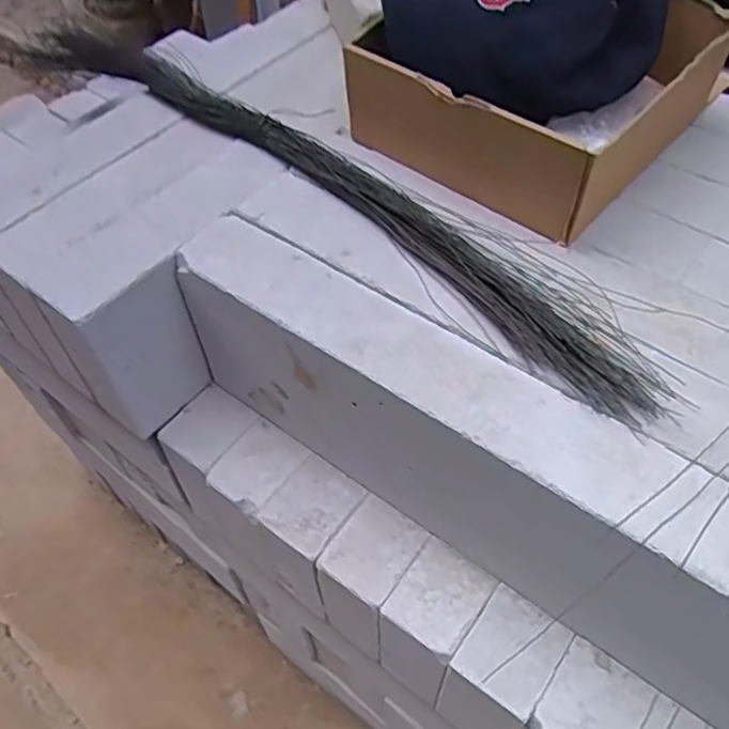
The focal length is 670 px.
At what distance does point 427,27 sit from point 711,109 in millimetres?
327

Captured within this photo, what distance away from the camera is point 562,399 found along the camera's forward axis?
0.48 m

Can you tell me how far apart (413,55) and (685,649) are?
59.9 cm

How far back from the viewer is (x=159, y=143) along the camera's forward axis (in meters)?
0.68

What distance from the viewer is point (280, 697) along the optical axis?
1.27m

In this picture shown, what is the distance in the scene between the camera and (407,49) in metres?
0.58

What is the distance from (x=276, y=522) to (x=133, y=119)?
0.45 meters

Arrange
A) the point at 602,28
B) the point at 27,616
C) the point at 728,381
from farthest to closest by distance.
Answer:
1. the point at 27,616
2. the point at 602,28
3. the point at 728,381

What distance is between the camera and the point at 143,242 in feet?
1.93

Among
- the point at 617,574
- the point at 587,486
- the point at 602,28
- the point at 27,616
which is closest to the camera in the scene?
the point at 587,486

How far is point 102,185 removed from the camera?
0.64 m

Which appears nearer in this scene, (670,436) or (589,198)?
(670,436)

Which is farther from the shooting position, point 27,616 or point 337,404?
point 27,616

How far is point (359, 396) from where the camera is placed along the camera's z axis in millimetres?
656

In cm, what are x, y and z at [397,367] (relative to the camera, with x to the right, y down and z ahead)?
(2.4, 0.2, 49.5)

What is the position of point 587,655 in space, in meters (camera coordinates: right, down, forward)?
(0.189, 0.247, 0.564)

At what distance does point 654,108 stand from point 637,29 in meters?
0.12

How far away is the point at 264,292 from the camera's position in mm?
548

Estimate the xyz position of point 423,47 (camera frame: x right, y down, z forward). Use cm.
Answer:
(5.1, -27.5, 57.7)

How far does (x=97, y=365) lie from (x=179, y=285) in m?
0.10

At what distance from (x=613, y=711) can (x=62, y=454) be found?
1406mm

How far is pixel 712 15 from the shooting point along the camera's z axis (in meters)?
0.60

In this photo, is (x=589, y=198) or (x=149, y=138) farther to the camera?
(x=149, y=138)
